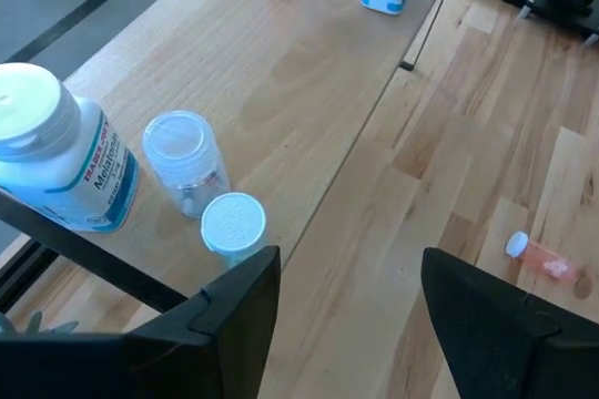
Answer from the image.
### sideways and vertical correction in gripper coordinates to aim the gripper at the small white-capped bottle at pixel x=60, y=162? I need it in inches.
The gripper should go 4.8 inches left and 0.8 inches up.

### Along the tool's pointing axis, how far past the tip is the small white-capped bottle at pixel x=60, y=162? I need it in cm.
That'd be 5.0 centimetres.

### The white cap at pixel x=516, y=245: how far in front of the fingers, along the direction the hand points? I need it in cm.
23.5 centimetres or so.

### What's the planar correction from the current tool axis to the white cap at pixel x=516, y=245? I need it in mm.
The alignment correction needed for the white cap at pixel x=516, y=245 in the end effector's frame is 185 millimetres right and 111 millimetres down.

